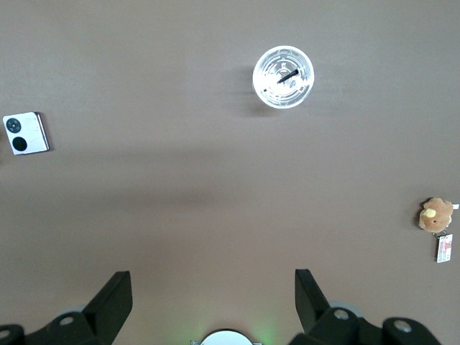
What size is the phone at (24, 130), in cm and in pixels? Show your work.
Real size ≈ 8.7 cm
Endpoints: (20, 113), (31, 153)
Size in pixels = √((31 − 20)² + (153 − 113)²) = 41 px
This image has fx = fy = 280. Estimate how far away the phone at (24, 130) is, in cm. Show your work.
Depth = focal length × real size / size in pixels = 280 × 8.7 / 41 = 59.4 cm
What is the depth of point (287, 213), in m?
0.648
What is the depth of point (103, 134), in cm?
61.6
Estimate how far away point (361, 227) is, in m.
0.650
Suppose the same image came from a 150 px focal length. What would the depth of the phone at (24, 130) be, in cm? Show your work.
Depth = focal length × real size / size in pixels = 150 × 8.7 / 41 = 31.8 cm
